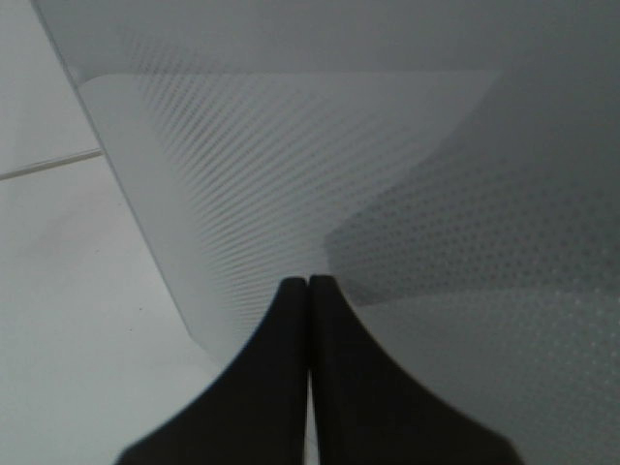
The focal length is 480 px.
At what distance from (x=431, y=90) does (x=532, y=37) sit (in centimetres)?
1.9

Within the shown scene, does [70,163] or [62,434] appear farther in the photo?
[70,163]

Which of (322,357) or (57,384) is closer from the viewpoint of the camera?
(322,357)

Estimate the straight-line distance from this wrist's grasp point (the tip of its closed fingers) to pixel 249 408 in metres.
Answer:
0.054

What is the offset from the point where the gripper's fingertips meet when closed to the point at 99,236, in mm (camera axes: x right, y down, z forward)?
(-156, -13, 239)

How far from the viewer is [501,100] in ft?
0.262

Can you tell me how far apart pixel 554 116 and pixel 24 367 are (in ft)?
1.028

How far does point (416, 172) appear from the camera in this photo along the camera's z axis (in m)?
0.098

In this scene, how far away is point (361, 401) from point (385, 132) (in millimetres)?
53

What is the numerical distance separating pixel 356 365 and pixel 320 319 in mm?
18

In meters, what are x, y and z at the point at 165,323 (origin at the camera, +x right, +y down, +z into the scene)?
(-0.089, 0.070, 0.299)

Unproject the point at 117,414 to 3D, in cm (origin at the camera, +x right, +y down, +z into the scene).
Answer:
(-10.2, 10.9, 26.0)

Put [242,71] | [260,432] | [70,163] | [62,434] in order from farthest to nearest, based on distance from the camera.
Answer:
[70,163], [62,434], [242,71], [260,432]

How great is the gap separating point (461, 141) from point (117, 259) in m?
0.306

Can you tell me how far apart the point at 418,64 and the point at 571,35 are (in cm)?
2.5

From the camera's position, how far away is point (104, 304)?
0.314 meters

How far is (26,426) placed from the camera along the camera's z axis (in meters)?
0.259

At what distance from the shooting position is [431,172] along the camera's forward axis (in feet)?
0.313

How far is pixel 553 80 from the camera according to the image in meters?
0.074

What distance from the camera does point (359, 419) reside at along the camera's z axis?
6.3cm

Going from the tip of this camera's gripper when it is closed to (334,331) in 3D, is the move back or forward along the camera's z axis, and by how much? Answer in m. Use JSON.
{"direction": "back", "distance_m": 0.030}

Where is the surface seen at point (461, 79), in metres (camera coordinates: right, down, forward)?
(0.026, -0.023, 0.083)

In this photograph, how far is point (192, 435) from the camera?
2.38 inches

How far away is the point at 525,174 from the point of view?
0.272 ft

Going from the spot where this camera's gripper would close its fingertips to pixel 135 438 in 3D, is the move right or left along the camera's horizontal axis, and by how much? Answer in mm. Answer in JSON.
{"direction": "left", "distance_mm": 89}

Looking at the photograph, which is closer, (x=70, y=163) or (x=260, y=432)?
(x=260, y=432)

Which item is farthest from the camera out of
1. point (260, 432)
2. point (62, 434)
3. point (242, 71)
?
point (62, 434)
